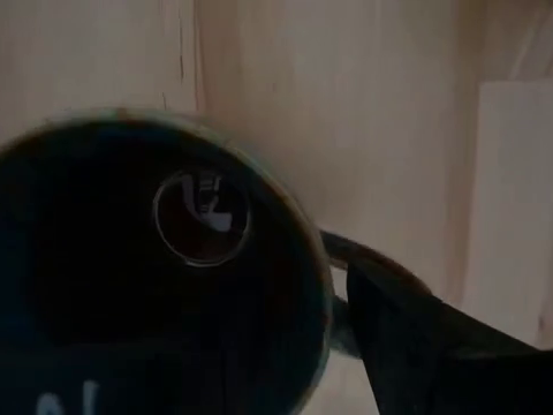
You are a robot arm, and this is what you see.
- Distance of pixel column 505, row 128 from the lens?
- 19.2 centimetres
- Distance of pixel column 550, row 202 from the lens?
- 20.2 centimetres
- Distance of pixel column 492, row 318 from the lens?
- 21.7 centimetres
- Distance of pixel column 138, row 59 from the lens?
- 18.2 centimetres
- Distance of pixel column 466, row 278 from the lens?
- 21.1 centimetres
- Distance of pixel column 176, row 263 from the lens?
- 17.8 centimetres
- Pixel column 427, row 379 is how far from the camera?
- 6.3 centimetres
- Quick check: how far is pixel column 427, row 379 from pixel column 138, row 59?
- 18.2 centimetres
